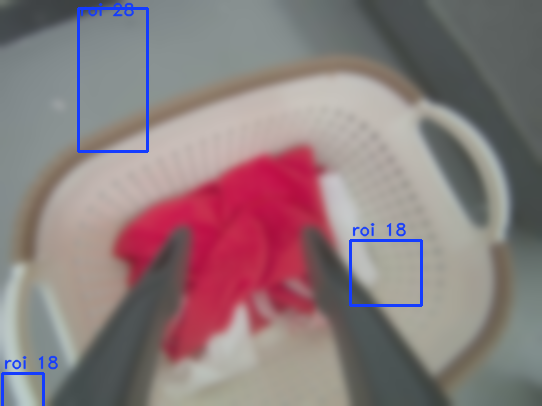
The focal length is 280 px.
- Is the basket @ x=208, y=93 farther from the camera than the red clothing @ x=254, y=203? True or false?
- false
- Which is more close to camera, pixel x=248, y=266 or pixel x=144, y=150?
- pixel x=144, y=150
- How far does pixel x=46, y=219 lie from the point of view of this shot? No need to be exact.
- 16 cm
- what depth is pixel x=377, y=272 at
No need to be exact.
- 27 cm
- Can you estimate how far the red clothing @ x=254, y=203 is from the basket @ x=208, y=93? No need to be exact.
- 11 cm
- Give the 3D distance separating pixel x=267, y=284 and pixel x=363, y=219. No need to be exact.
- 12 cm
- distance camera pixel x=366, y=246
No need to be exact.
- 29 cm
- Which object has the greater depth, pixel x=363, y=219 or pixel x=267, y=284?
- pixel x=363, y=219
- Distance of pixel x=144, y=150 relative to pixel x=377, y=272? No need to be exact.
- 23 cm
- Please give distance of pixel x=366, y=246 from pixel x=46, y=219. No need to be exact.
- 27 cm
